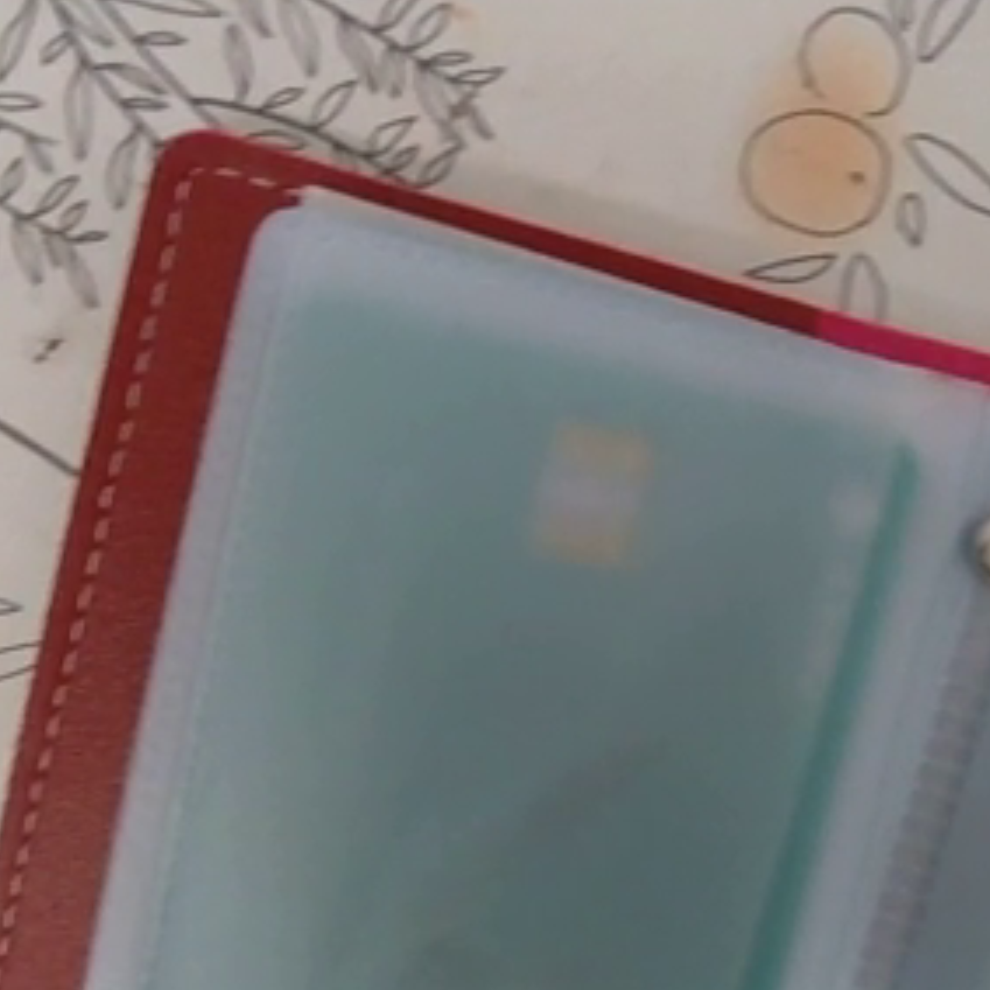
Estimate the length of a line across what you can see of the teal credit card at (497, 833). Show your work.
Actual size ~ 5.5 cm
Opposite edges: (190, 748), (796, 916)
Apparent size = sqrt((796 - 190)**2 + (916 - 748)**2) = 629 px
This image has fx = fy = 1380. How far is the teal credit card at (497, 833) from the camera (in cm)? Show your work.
Depth = focal length * actual size / apparent size = 1380 * 5.5 / 629 = 12.1 cm
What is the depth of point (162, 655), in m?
0.119
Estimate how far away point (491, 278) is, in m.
0.113
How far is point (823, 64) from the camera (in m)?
0.121
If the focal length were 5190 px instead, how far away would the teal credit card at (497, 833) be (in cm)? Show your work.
Depth = focal length * actual size / apparent size = 5190 * 5.5 / 629 = 45.4 cm
